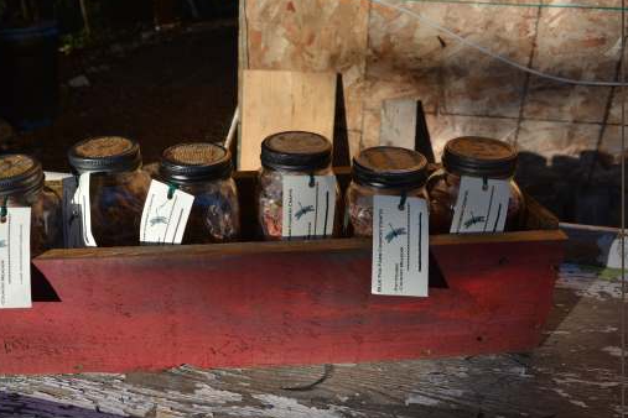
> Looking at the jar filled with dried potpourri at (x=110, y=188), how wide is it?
about 6.8 centimeters
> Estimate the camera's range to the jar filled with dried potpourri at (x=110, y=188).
about 95.1 centimeters
